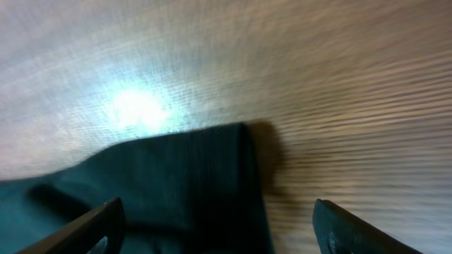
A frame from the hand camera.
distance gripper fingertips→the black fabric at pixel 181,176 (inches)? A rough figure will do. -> 2 inches
